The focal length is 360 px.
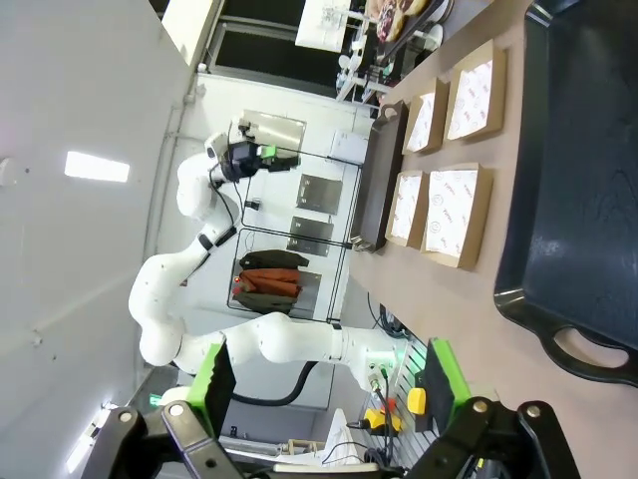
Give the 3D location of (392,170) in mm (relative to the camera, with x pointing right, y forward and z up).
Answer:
(168, 820, 182)

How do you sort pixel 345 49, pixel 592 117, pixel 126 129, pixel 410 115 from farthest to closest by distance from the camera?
pixel 345 49 → pixel 126 129 → pixel 410 115 → pixel 592 117

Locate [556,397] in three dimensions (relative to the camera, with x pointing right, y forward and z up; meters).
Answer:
(0.220, 0.266, -0.139)

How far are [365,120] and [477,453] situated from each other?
4.711 metres

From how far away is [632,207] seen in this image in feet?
0.704

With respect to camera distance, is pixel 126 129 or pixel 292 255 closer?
pixel 126 129

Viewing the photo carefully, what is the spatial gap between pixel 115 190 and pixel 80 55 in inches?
53.99

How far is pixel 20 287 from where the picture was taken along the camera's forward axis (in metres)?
1.729

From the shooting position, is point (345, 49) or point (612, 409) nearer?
point (612, 409)

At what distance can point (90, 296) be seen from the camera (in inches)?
107.60

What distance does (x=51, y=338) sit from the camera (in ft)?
7.001

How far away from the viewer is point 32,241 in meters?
1.813

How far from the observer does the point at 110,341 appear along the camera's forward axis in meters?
3.249

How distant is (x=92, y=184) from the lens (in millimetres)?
2482

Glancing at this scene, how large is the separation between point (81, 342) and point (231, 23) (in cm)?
437.2

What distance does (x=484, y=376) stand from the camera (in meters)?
0.387

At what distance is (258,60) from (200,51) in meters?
0.791
